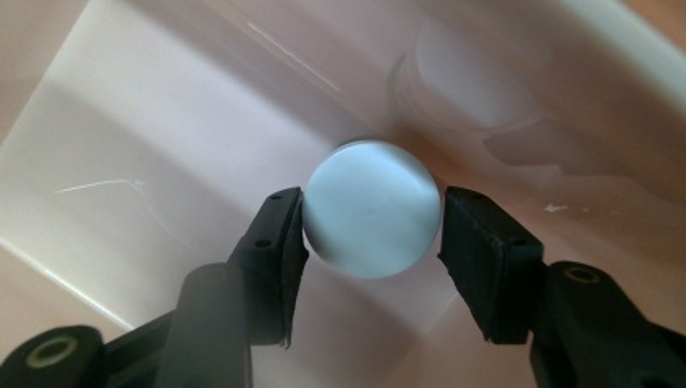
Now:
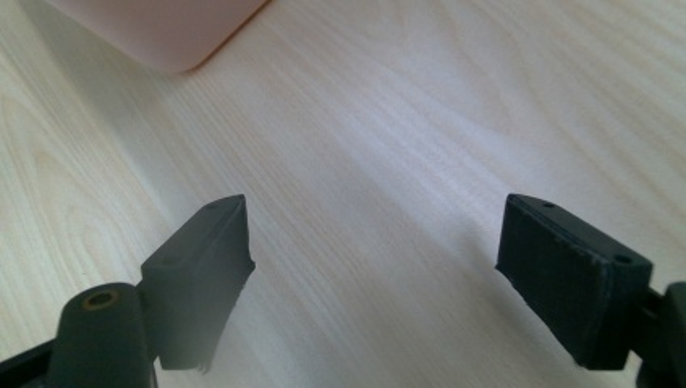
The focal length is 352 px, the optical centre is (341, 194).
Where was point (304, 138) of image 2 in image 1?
out of view
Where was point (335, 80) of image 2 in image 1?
out of view
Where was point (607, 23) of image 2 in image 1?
out of view
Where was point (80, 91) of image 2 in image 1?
out of view
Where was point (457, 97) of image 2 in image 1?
out of view
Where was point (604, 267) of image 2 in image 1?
on the gripper
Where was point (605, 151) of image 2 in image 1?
out of view
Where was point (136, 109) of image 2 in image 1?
out of view
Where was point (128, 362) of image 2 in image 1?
on the gripper
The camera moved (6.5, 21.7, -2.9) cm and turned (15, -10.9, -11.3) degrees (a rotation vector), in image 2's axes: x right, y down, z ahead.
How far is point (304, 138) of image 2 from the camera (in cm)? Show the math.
Same point in image 1: out of view, so can't triangulate
Estimated depth ≈ 14.9 cm
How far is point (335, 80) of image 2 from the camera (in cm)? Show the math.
Same point in image 1: out of view, so can't triangulate
Estimated depth ≈ 15.0 cm
